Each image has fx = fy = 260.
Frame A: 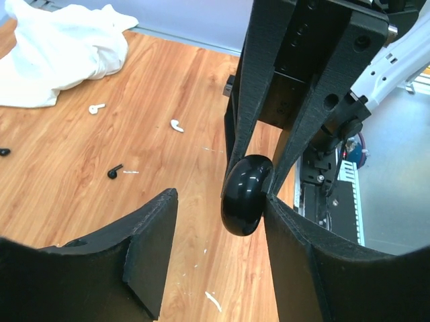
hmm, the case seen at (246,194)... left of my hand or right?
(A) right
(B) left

(A) right

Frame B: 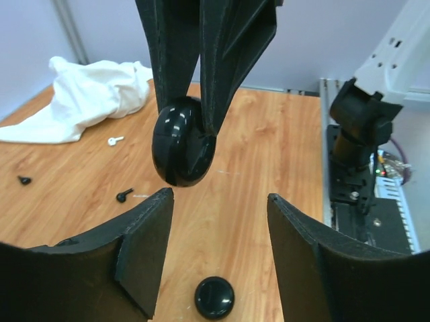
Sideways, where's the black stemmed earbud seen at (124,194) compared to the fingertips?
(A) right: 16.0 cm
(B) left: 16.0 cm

(B) left: 16.0 cm

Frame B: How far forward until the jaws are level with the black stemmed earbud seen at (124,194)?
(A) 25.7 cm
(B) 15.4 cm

(B) 15.4 cm

